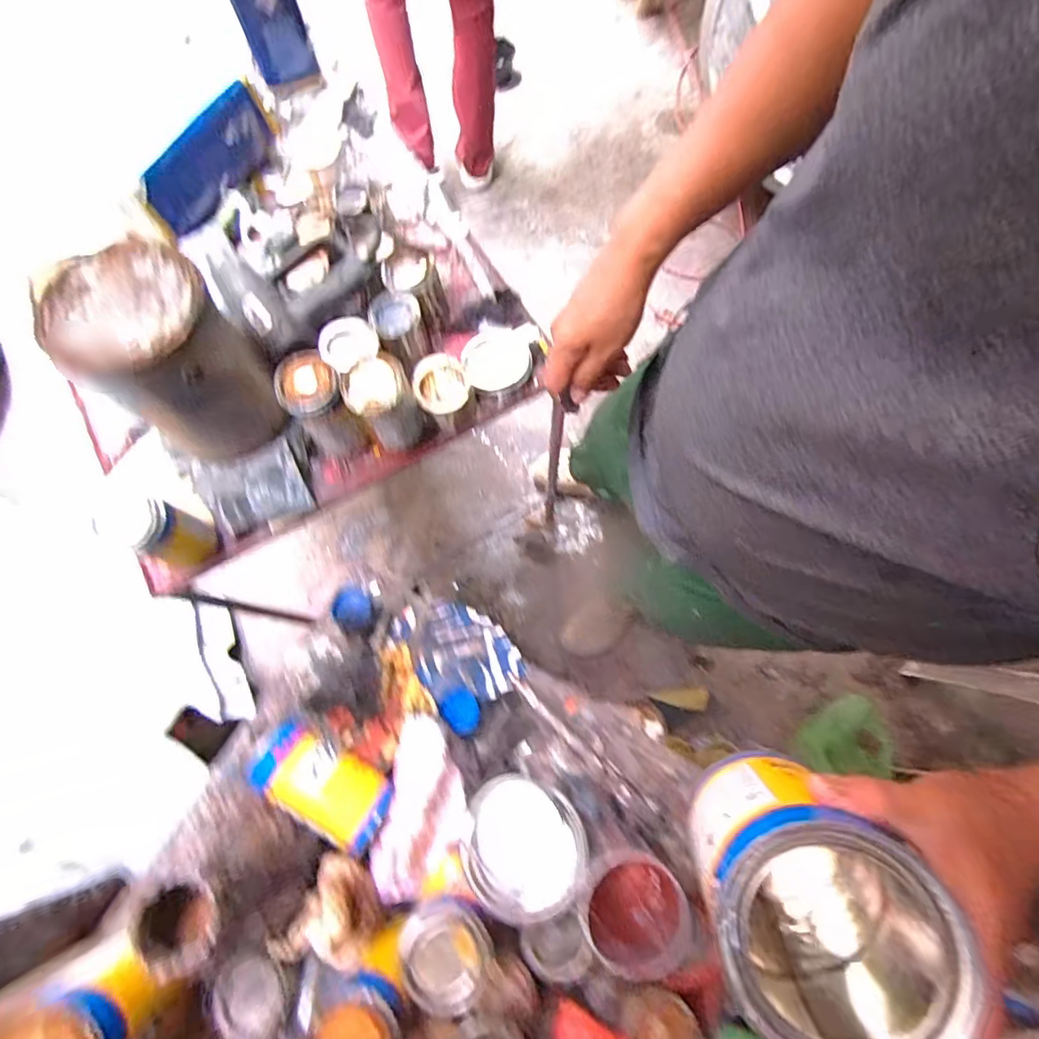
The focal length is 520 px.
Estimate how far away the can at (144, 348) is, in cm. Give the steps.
Endpoints: (77, 255), (234, 460)
Physical span ≈ 29.8 cm
Span in the image = √((234 - 77)² + (460 - 255)²) = 258 px
Depth = focal length × physical span / span in the image = 520 × 29.8 / 258 = 60.1 cm
